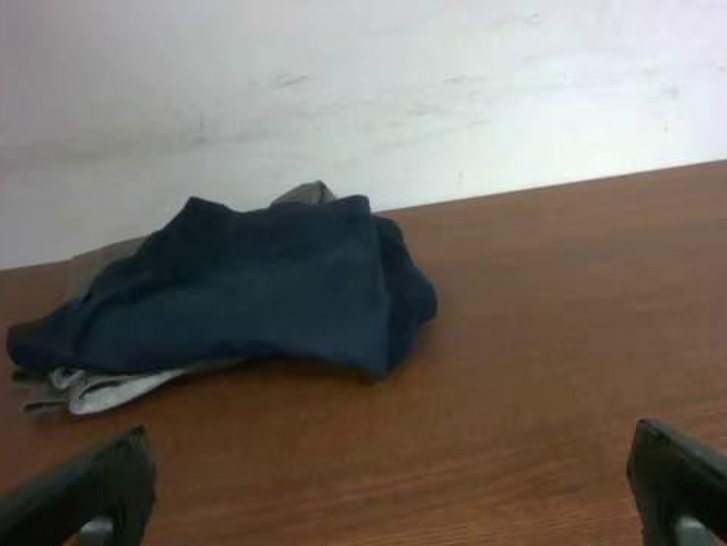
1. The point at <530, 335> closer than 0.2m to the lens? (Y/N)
N
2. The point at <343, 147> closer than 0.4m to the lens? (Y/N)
N
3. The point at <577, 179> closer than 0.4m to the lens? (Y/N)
N
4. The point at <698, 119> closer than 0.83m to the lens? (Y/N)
Y
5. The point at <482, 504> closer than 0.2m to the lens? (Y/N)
N
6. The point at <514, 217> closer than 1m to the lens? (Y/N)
Y
